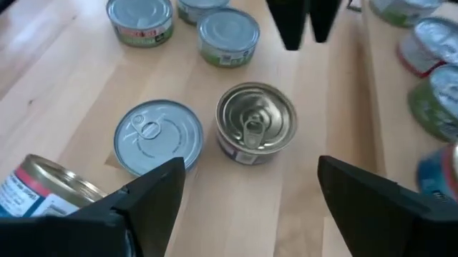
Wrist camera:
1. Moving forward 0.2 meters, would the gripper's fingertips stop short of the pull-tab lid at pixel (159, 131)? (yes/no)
no
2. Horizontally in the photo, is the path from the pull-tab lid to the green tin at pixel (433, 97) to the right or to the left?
right
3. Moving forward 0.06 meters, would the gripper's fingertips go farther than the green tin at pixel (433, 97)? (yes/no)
no
